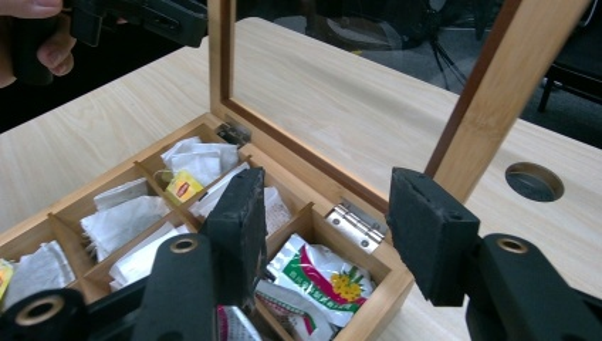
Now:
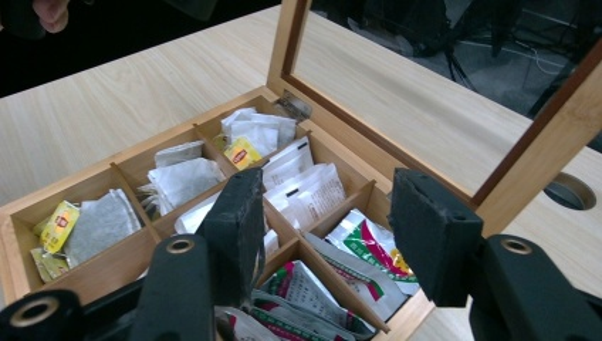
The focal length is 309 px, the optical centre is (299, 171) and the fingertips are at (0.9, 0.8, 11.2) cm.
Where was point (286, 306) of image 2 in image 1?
out of view
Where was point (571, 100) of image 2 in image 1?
[470, 109]
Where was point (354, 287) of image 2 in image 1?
[291, 320]
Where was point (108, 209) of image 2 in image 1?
[40, 264]
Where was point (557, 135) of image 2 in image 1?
[465, 147]
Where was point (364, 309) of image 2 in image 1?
out of view
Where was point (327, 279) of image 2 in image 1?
[259, 317]
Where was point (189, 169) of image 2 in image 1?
[128, 211]
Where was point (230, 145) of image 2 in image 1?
[173, 179]
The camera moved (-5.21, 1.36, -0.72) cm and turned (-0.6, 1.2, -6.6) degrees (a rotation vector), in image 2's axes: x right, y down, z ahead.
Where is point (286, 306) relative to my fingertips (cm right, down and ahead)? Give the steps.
In image 1: out of view, so can't triangulate
Depth by eye ≈ 16.5 cm
Right of the camera = (x - centre x) · depth / focal length = (286 - 299) · 16.5 / 309 = -0.7 cm
Down from the camera = (y - centre y) · depth / focal length = (306 - 171) · 16.5 / 309 = 7.2 cm
Offset = (right, down, depth) - fingertips = (-0.7, 7.2, 16.5) - (0.9, 0.8, 11.2) = (-1.6, 6.4, 5.3) cm
Would the fingertips close on that exact spot? no
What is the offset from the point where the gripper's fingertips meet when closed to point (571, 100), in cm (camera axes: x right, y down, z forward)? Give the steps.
In image 1: (470, 109)
Lens distortion: small
Without the rotation = (470, 109) rotated by (0.6, -1.2, 6.6) degrees = (468, 126)
Shift in x = 468 - 571 = -103 px
Pixels from centre = 468 - 299 = 169 px
Depth = (focal length · move right - pixels from centre · move ahead) / shift = (309 · (-5.21) - 169 · (-0.72)) / (-103) = (-1609.89 - (-121.68)) / (-103) = -1488.21 / (-103) = 14.4 cm
Right of the camera ≈ 12.8 cm
Down from the camera ≈ -3.4 cm
Offset = (right, down, depth) - fingertips = (12.8, -3.4, 14.4) - (0.9, 0.8, 11.2) = (11.9, -4.2, 3.2) cm
Would the fingertips close on that exact spot? no
